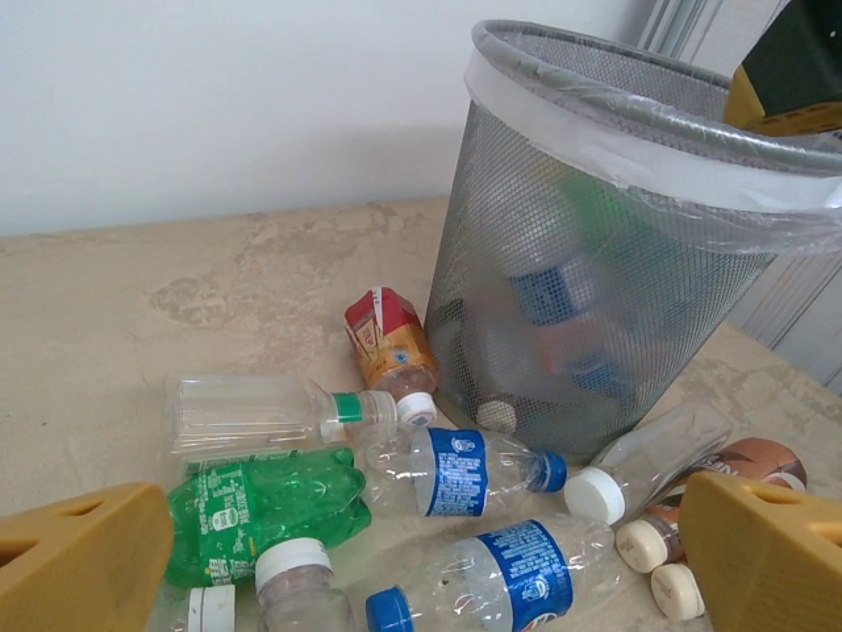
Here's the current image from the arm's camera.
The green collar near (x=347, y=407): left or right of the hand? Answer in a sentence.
The green collar near (x=347, y=407) lies to the gripper's left.
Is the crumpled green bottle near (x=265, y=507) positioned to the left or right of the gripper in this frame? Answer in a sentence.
To grasp the crumpled green bottle near (x=265, y=507), the jaws have to slide left.
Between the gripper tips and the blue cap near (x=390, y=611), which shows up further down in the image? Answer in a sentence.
The blue cap near (x=390, y=611) is further down in the image.
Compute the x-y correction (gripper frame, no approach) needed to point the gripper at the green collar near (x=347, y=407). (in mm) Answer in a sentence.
Aligning the claw with the green collar near (x=347, y=407) in gripper coordinates takes 52 millimeters left and 153 millimeters down.
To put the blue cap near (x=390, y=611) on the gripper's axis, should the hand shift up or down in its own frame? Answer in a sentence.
For pointing at the blue cap near (x=390, y=611), the required vertical shift in the gripper's frame is down.
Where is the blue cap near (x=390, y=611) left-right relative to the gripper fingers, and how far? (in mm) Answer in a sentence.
The left/right displacement of the blue cap near (x=390, y=611) relative to the tool tip is 15 millimeters left.
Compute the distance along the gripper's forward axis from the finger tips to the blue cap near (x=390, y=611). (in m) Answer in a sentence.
The blue cap near (x=390, y=611) lies ahead of the gripper tips, along the gripper axis, by 0.105 meters.
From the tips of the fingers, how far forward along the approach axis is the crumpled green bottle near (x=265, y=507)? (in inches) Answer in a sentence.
Counting only the direction the gripper points, the crumpled green bottle near (x=265, y=507) is ahead of the jaw tips by 5.9 inches.
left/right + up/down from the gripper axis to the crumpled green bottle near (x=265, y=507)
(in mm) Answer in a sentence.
The alignment correction needed for the crumpled green bottle near (x=265, y=507) in the gripper's own frame is 91 millimeters left and 164 millimeters down.
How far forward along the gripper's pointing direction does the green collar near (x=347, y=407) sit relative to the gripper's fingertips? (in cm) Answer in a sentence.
In the pointing direction, the distance still to close between the jaws and the green collar near (x=347, y=407) is 23.4 centimeters.
